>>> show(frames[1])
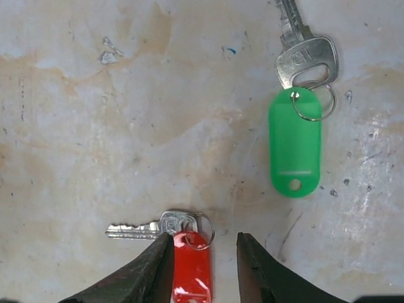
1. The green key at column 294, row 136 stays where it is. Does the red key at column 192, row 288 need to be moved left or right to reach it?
Right.
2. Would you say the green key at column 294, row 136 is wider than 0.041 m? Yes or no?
No.
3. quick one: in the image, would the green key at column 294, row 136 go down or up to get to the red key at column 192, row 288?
Down.
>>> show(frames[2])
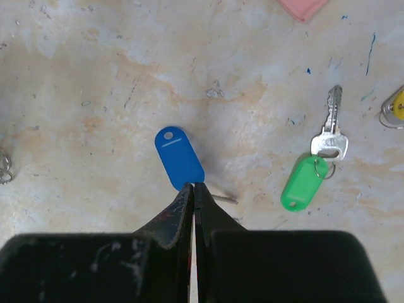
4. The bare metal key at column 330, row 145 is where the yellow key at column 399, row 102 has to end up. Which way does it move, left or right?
Left.
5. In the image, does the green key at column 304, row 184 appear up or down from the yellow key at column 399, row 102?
Down.
